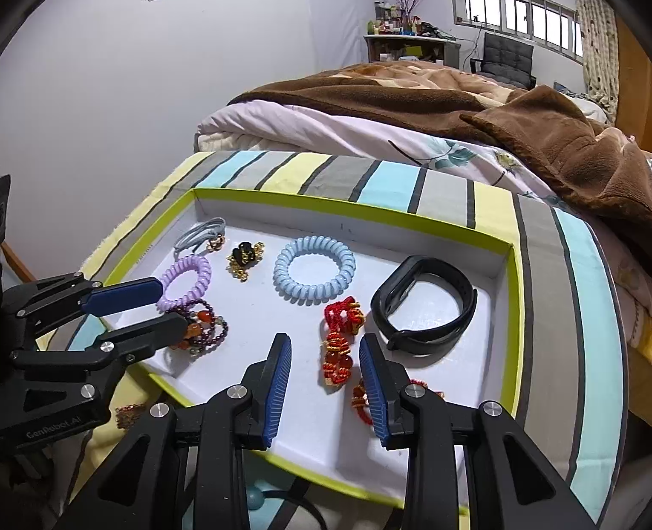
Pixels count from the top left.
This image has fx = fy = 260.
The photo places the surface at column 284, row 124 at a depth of forty-nine centimetres.
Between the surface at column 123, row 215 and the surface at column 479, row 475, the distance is one hundred forty-three centimetres.
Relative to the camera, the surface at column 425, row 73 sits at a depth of eighty-two centimetres.
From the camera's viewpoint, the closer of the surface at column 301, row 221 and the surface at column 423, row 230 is the surface at column 423, row 230.
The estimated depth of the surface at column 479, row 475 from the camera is five centimetres.
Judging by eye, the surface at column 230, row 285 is eighteen centimetres from the camera.
